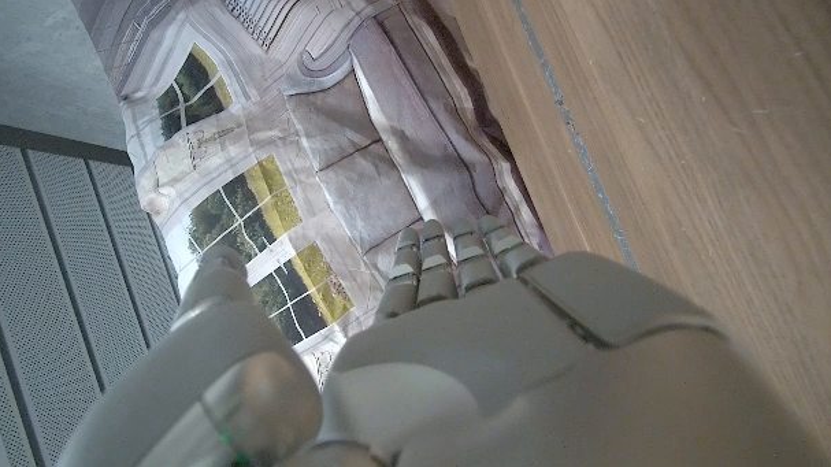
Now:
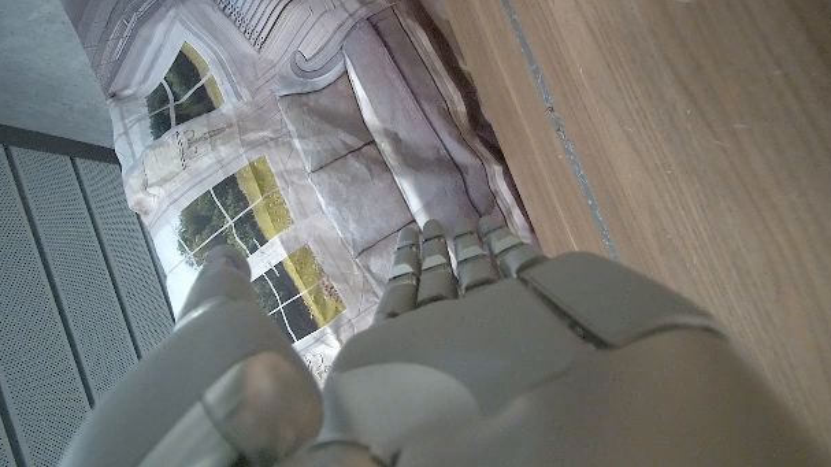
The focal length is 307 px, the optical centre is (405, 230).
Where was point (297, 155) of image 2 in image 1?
[305, 154]
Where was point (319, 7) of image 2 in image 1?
[326, 6]
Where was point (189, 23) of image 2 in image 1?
[199, 26]
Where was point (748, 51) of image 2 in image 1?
[766, 33]
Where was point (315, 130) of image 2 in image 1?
[322, 129]
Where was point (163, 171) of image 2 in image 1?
[174, 172]
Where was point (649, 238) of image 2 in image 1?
[662, 231]
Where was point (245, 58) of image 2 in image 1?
[253, 58]
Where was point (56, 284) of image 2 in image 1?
[72, 283]
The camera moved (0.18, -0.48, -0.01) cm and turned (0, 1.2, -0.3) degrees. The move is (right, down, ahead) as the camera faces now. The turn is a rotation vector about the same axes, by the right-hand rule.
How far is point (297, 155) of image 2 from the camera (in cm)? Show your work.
Same point in image 1: (305, 154)
Lens distortion: small
Corrected for the turn = (305, 154) rotated by (0, -1.2, 0.3) degrees = (298, 153)
Shift in y = 153 - 155 = -2 px, too small to triangulate
Depth ≈ 62.0 cm
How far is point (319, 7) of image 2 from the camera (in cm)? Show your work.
Same point in image 1: (326, 6)
Lens distortion: small, but non-square pixels can throw off triangulation
Depth ≈ 60.4 cm
